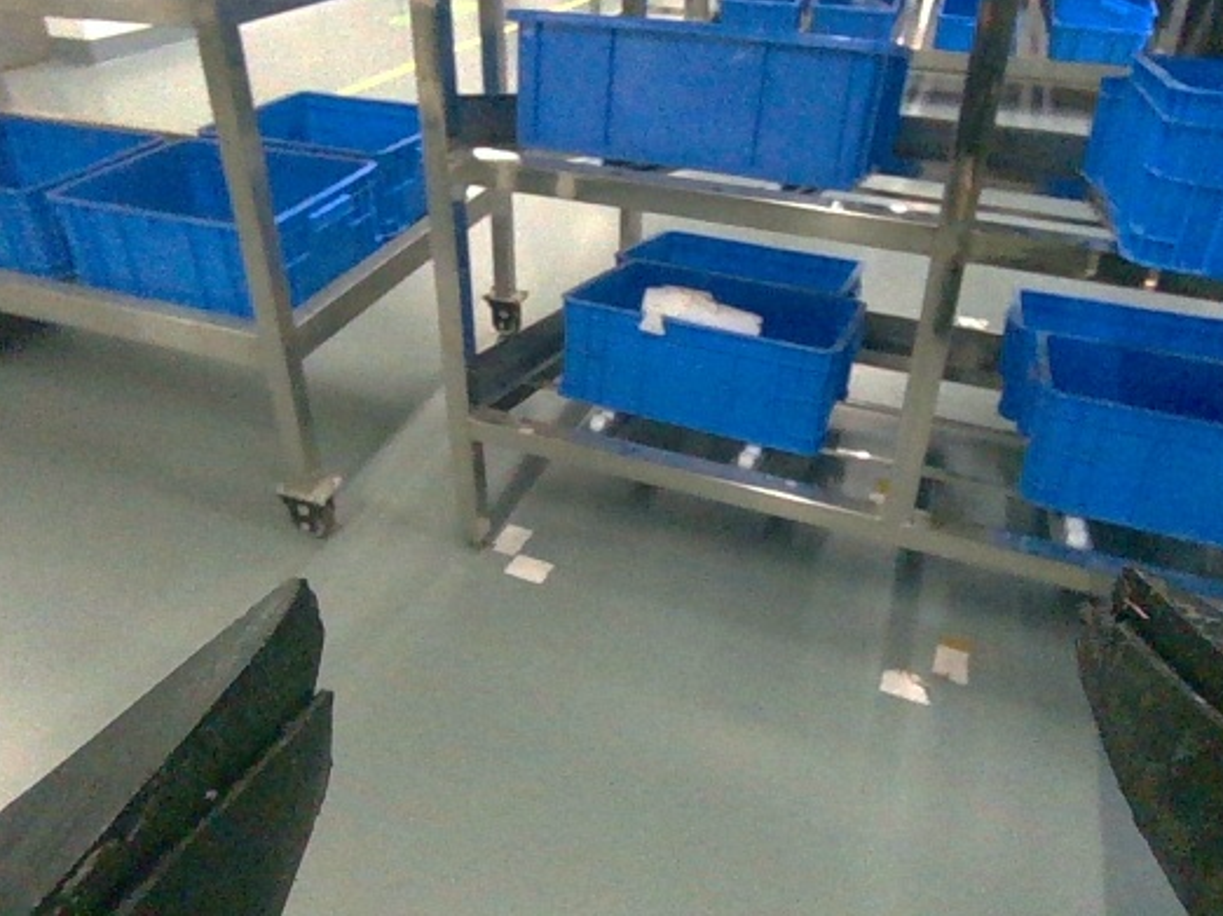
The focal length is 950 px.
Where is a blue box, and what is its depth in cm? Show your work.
Pixel: (624, 90)
Endpoints: (520, 76), (876, 119)
Size in pixels = √((876 - 520)² + (119 - 76)²) = 359 px
True size ≈ 44.9 cm
Depth = focal length × true size / size in pixels = 950 × 44.9 / 359 = 118.8 cm
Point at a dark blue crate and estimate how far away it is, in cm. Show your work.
Pixel: (764, 390)
Endpoints: (565, 330), (844, 379)
Size in pixels = √((844 - 565)² + (379 - 330)²) = 283 px
True size ≈ 41.6 cm
Depth = focal length × true size / size in pixels = 950 × 41.6 / 283 = 139.6 cm
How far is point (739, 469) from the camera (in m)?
1.33
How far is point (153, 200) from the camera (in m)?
1.73
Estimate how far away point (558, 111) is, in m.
1.20
